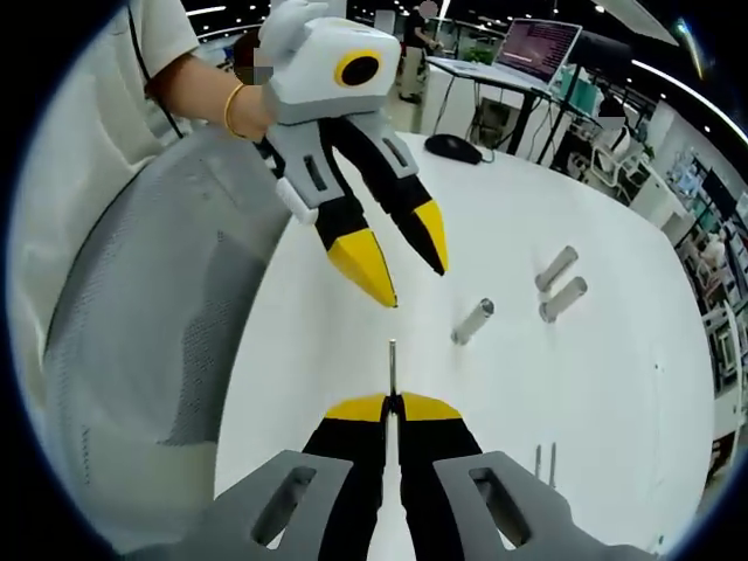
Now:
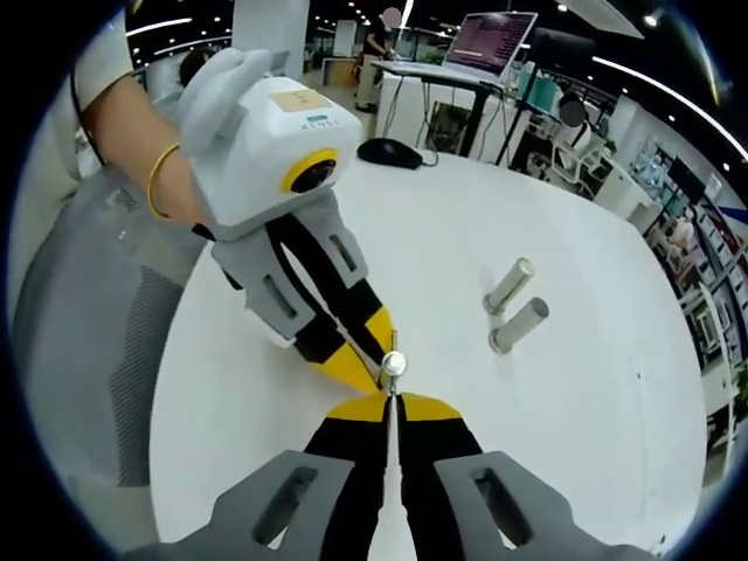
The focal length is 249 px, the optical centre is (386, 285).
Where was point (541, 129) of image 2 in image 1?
[582, 129]
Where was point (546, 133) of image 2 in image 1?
[586, 135]
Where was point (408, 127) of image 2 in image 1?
[458, 123]
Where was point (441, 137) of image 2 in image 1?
[484, 131]
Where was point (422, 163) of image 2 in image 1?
[482, 159]
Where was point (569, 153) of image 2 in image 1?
[609, 156]
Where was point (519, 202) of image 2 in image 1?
[563, 201]
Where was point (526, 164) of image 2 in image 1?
[567, 164]
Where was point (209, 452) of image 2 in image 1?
[298, 395]
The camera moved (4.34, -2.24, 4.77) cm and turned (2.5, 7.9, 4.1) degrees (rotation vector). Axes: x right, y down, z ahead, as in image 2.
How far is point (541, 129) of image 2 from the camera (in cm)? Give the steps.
Same point in image 1: (582, 129)
Lens distortion: too large to triangulate
Depth by eye: about 152.9 cm
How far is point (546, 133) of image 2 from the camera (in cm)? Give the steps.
Same point in image 1: (586, 135)
Lens distortion: too large to triangulate
Depth by eye: about 149.5 cm
